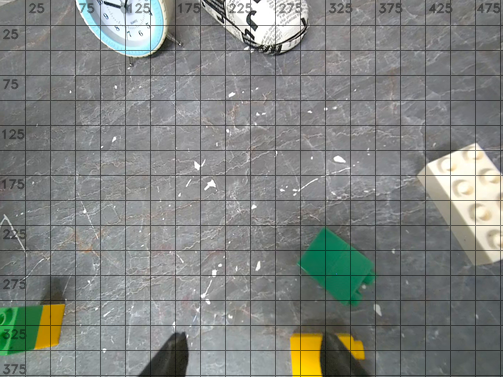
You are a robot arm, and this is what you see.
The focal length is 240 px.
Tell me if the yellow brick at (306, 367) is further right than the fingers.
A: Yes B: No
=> A
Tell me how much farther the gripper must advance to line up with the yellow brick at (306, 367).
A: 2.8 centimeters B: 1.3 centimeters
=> A
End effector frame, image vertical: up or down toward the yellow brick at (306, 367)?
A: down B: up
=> A
